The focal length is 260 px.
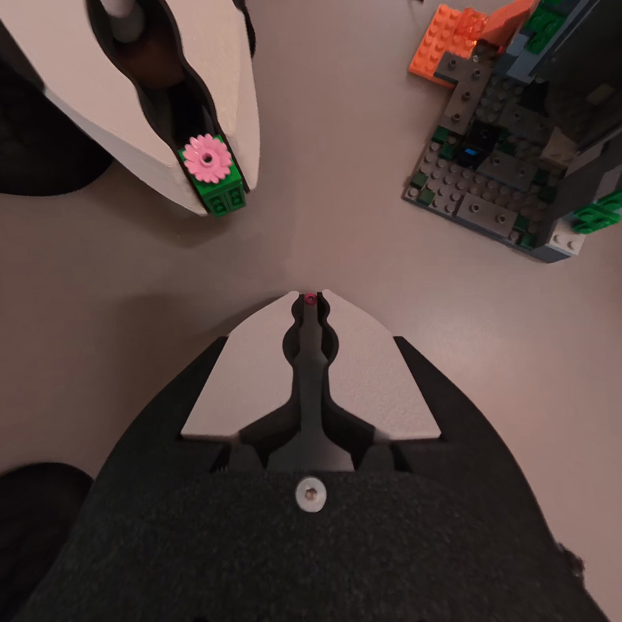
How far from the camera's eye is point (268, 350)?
0.089m

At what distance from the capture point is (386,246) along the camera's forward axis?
0.161m

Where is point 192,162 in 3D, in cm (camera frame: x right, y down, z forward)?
(-4.0, -5.1, 8.9)

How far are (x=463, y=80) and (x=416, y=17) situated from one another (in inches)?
2.31

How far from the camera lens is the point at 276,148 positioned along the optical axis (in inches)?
6.63

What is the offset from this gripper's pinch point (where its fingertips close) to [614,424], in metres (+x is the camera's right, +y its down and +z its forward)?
(0.173, 0.073, 0.004)

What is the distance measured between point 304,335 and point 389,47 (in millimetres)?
198

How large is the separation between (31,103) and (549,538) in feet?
0.929

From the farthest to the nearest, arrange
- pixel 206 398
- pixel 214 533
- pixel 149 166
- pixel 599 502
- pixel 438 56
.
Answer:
pixel 438 56 → pixel 599 502 → pixel 149 166 → pixel 206 398 → pixel 214 533

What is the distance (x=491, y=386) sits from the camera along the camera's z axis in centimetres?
15.2

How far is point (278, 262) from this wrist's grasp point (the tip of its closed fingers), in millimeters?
34

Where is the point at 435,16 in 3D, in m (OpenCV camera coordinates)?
(0.081, -0.192, 0.170)

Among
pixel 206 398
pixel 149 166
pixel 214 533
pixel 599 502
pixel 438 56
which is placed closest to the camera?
pixel 214 533

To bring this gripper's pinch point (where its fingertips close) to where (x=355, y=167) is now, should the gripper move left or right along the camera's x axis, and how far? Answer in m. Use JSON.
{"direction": "right", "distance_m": 0.028}

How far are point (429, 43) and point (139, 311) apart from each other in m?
0.250

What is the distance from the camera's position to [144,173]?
0.098 metres

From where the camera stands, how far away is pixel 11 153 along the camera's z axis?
151 mm

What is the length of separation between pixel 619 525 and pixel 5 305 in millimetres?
379

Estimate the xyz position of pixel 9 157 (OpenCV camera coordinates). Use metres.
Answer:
(-0.175, -0.089, 0.151)

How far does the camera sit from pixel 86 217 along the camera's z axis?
0.166 meters

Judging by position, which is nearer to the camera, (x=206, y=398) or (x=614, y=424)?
(x=206, y=398)

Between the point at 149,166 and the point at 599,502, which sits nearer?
the point at 149,166

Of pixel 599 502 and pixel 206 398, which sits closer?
pixel 206 398

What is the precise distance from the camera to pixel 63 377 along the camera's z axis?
157 mm

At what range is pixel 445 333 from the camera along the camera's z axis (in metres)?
0.156

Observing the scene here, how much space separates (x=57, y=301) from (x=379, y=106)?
0.238 meters

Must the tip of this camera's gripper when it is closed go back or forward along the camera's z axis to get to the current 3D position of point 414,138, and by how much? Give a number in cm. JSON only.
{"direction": "forward", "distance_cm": 2.3}
